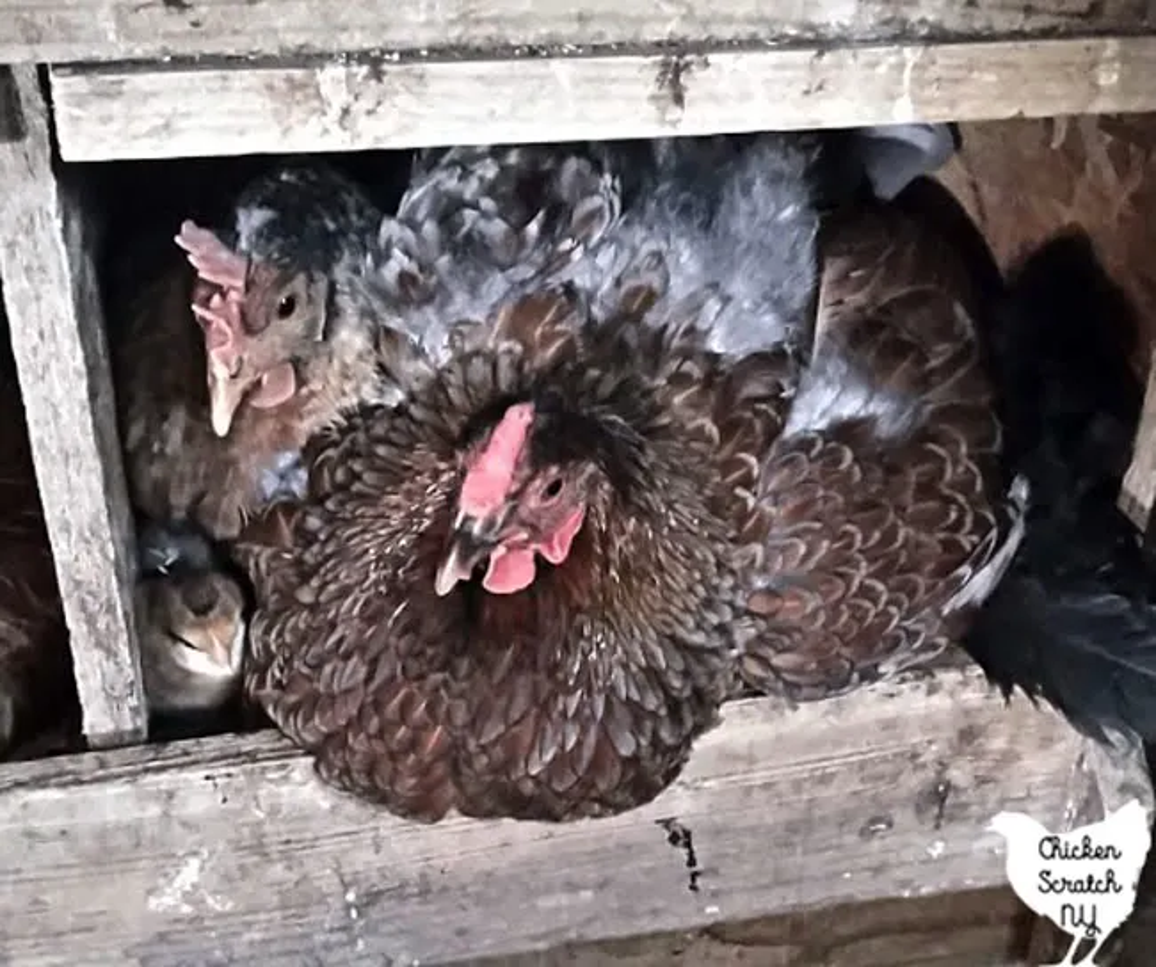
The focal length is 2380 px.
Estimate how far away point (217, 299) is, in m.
0.87
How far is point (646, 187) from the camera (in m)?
0.91
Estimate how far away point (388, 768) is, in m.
0.88
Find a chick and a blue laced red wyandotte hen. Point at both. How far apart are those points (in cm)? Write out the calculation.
Chick: at (187, 630), depth ≈ 89.8 cm
Blue laced red wyandotte hen: at (642, 498), depth ≈ 85.6 cm
Gap across the image ≈ 17.8 cm
Depth gap = 89.8 - 85.6 = 4.2 cm
Total distance = sqrt(gap across the image^2 + depth gap^2) = sqrt(17.8^2 + 4.2^2) = 18.3 cm
